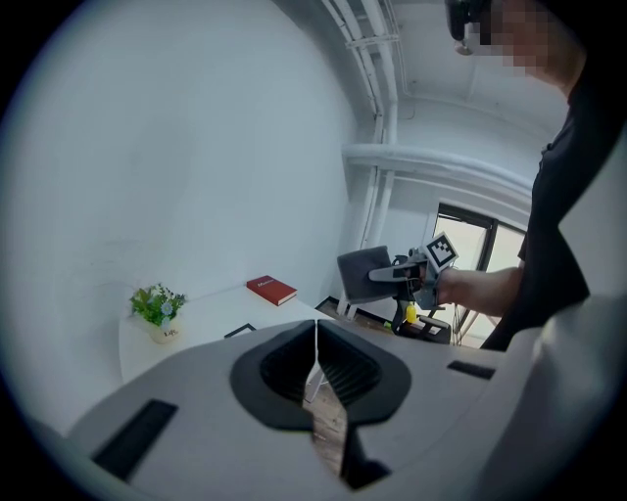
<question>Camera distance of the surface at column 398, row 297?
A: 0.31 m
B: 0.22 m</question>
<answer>A</answer>
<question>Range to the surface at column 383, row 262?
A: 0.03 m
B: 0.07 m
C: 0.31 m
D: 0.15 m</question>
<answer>C</answer>
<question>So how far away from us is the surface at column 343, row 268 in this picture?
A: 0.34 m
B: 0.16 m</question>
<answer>A</answer>
